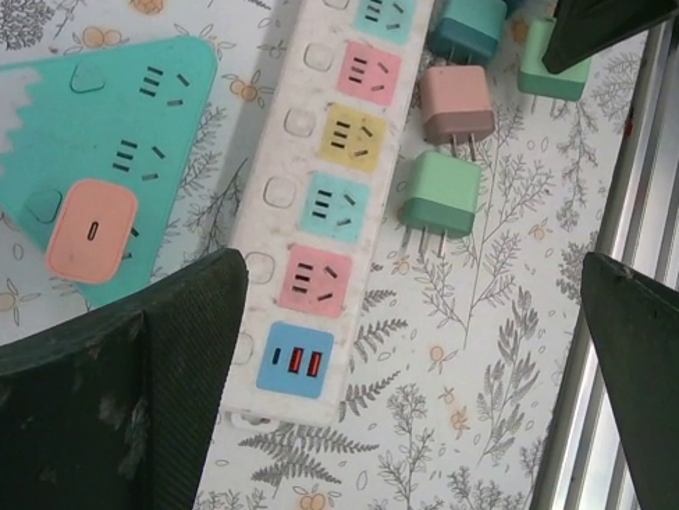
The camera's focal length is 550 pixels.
Sliding the teal triangular socket block located at 113,114 away from the pink plug located at 457,101? Push it right or left, as the camera sees it? Left
If you counted objects on each side of the photo's vertical midline, which side's count, left or right, would leave out the teal triangular socket block located at 113,114? Right
To carry something from the pink plug located at 457,101 over to the long white power strip located at 308,223, which direction in the camera image does the arm travel, left or right? Left
When a scanner sweeps this picture from top to bottom, does it reach the long white power strip located at 308,223 earlier than the teal triangular socket block located at 113,114? No
